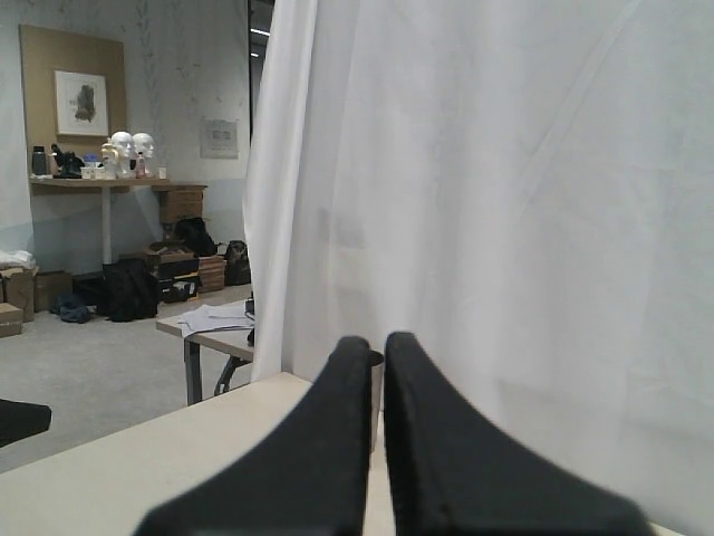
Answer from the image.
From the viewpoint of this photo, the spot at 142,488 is 76.4 cm away.
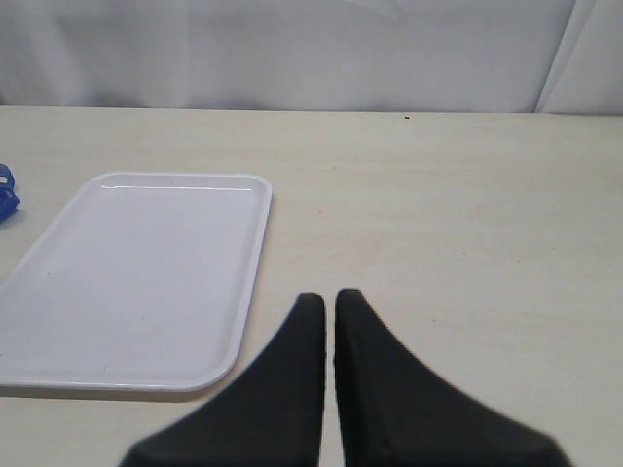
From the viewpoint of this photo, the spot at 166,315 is 37.3 cm away.
